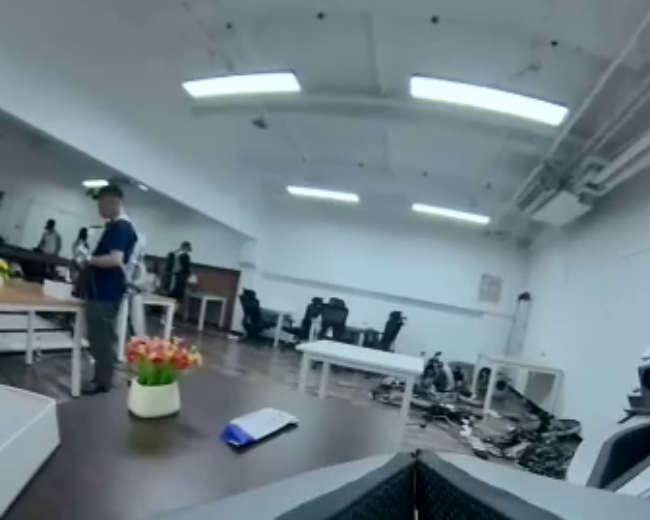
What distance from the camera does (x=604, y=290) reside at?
242.7cm

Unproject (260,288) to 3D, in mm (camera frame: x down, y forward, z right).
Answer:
(624, 6698, -1455)

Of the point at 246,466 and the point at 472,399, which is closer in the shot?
the point at 246,466

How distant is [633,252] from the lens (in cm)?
201.1

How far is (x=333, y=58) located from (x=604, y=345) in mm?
4537

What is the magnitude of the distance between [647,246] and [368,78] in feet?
11.938

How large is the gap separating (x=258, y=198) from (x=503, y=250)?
5491 millimetres

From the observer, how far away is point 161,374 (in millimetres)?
723

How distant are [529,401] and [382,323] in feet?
10.622

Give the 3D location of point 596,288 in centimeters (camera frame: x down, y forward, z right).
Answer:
(24.7, 259.1, 328.6)

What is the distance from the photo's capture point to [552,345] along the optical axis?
344.4 cm

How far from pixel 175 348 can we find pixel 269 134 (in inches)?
189.91

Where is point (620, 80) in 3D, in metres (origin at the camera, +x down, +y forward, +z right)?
(-1.914, 1.709, 2.580)

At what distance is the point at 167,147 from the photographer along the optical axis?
4.401 meters

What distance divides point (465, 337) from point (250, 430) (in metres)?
5.732

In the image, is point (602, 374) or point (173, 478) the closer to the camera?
point (173, 478)

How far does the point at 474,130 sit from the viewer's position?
3.184 metres

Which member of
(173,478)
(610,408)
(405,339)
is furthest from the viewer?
(405,339)

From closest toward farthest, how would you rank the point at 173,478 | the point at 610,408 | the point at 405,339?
1. the point at 173,478
2. the point at 610,408
3. the point at 405,339

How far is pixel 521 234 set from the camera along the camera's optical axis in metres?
5.210

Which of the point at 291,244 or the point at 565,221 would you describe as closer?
the point at 565,221

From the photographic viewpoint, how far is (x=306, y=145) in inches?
198.84

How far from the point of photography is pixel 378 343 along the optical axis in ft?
16.350
